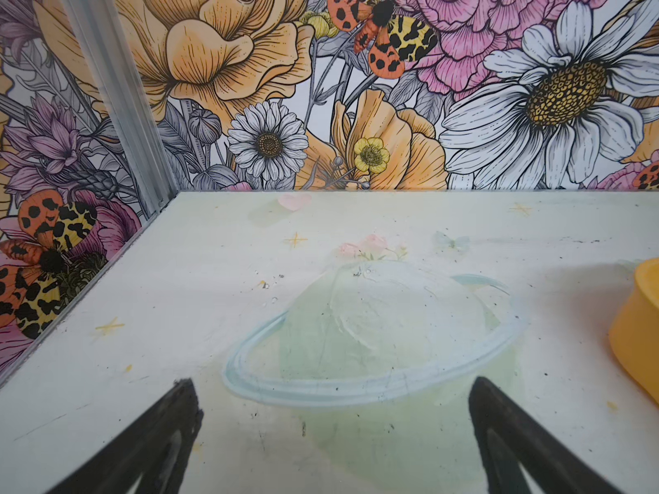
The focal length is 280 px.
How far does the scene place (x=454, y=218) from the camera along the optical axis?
1.278 ft

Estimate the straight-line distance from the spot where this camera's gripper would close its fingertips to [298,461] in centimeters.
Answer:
11.7

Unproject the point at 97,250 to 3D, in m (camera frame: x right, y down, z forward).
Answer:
(-0.323, 0.005, 0.395)

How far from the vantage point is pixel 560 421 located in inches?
7.48

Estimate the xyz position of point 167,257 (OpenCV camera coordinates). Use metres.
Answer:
(-0.200, 0.011, 0.347)

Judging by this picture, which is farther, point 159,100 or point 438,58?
point 159,100

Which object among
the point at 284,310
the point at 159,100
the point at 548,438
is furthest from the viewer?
the point at 159,100

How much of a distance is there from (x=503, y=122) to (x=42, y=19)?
24.17 inches

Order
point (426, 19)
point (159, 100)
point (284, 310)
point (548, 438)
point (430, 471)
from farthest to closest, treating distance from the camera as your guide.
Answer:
point (159, 100) > point (426, 19) > point (284, 310) > point (430, 471) > point (548, 438)

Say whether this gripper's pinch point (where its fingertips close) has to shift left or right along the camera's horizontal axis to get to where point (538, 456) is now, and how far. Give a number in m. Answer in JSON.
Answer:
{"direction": "right", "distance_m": 0.047}

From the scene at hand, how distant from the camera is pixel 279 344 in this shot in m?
0.245

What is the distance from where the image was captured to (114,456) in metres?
0.066

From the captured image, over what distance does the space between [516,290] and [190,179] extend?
52.5cm

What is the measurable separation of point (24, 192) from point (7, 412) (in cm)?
21.0

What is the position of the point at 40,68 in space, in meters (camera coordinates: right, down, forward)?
(-0.324, -0.188, 0.314)

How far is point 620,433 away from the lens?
184mm

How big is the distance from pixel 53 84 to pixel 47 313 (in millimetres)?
250

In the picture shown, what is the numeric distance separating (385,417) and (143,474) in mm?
162

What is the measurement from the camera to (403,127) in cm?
44.0

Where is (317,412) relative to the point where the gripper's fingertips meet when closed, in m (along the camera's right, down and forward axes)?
(-0.010, 0.062, 0.105)

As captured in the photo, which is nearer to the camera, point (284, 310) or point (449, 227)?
point (284, 310)

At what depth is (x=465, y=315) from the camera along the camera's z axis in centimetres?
26.0

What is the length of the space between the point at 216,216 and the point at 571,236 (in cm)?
48.7

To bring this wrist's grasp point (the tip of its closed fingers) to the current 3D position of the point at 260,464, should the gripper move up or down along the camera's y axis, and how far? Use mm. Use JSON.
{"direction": "down", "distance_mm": 80}

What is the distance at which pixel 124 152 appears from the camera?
0.443 m

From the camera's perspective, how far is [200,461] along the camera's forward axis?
0.183 metres

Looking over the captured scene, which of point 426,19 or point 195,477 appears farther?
point 426,19
